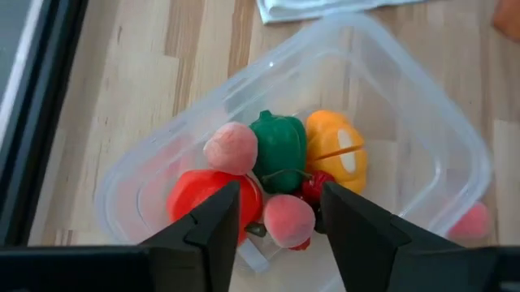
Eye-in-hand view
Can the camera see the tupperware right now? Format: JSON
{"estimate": true}
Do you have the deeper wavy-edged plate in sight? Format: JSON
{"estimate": false}
